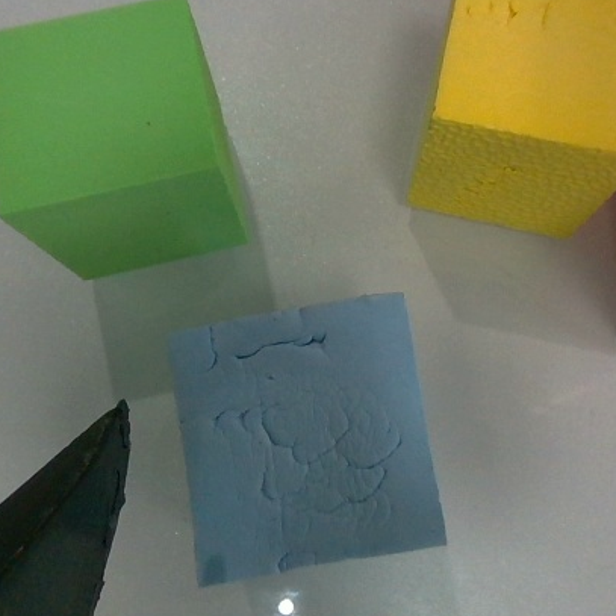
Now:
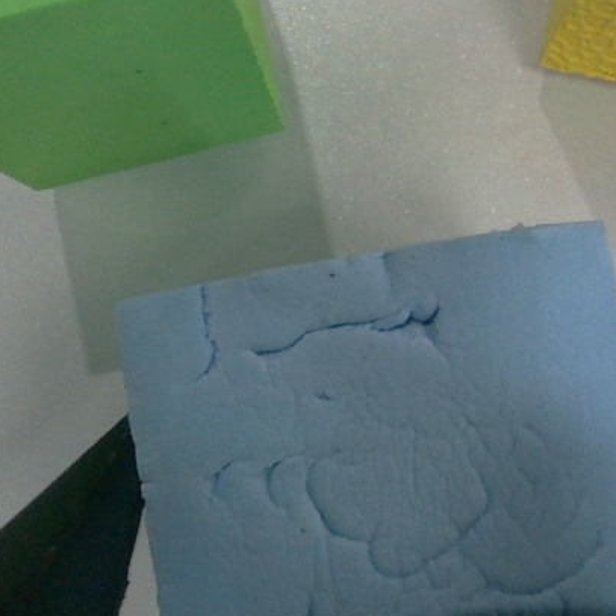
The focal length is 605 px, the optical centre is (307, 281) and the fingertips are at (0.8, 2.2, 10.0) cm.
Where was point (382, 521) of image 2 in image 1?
[298, 437]
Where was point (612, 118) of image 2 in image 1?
[452, 236]
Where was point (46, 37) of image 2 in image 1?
[124, 200]
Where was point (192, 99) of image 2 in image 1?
[195, 227]
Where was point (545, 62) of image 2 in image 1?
[409, 203]
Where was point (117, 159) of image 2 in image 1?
[140, 260]
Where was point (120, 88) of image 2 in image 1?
[155, 222]
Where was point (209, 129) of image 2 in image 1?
[202, 243]
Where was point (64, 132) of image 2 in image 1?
[115, 245]
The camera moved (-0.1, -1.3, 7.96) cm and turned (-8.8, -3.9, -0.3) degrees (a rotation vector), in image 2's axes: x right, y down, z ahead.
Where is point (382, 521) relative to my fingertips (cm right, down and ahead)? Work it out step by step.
Same point in image 1: (298, 437)
Lens distortion: small
With the camera's turn undone = (298, 437) rotated by (8.8, 3.9, 0.3) degrees = (338, 341)
Shift in y = 341 - 521 = -180 px
Pixels from centre = 341 - 281 = 60 px
Depth = (focal length * move down - pixels from centre * move ahead) / shift = (605 * (-1.3) - 60 * 7.96) / (-180) = (-786.5 - 477.6) / (-180) = -1264.1 / (-180) = 7.0 cm
Right of the camera = (x - centre x) * depth / focal length = (382 - 307) * 7.0 / 605 = 0.9 cm
Down from the camera = (y - centre y) * depth / focal length = (521 - 281) * 7.0 / 605 = 2.8 cm
Offset = (right, down, depth) - fingertips = (0.9, 2.8, 7.0) - (0.8, 2.2, 10.0) = (0.1, 0.6, -3.0) cm
Between the fingers? maybe
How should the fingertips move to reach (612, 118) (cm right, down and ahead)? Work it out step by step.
Same point in image 1: (452, 236)
Lens distortion: small
With the camera's turn undone = (452, 236) rotated by (8.8, 3.9, 0.3) degrees = (501, 140)
Shift in x = 501 - 612 = -111 px
Pixels from centre = 501 - 307 = 194 px
Depth = (focal length * move right - pixels from centre * move ahead) / shift = (605 * (-0.1) - 194 * 7.96) / (-111) = (-60.5 - 1544.24) / (-111) = -1604.74 / (-111) = 14.5 cm
Right of the camera = (x - centre x) * depth / focal length = (612 - 307) * 14.5 / 605 = 7.3 cm
Down from the camera = (y - centre y) * depth / focal length = (118 - 281) * 14.5 / 605 = -3.9 cm
Offset = (right, down, depth) - fingertips = (7.3, -3.9, 14.5) - (0.8, 2.2, 10.0) = (6.5, -6.1, 4.5) cm
Between the fingers? no
